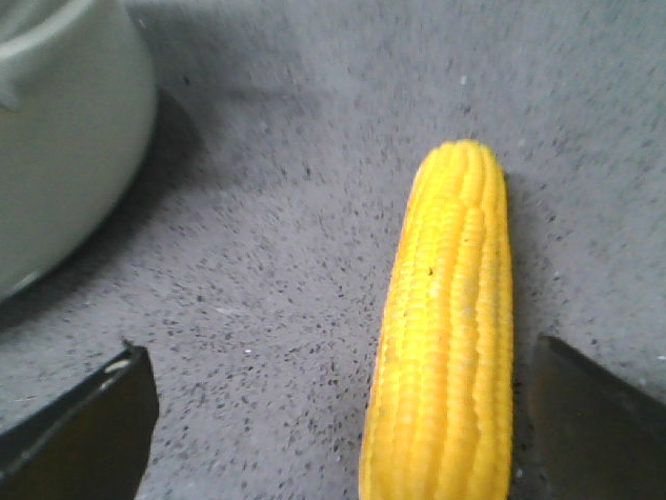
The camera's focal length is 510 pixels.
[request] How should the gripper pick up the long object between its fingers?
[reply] Close the fingers gently on its two long sides near the middle, then lift it straight up.
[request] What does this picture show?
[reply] A yellow ear of corn lies on a speckled grey surface between two dark gripper fingers, with part of a rounded grey-green object at the upper left.
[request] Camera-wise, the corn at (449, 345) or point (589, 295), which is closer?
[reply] The corn at (449, 345).
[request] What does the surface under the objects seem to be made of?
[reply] Speckled stone or a stone-like laminate
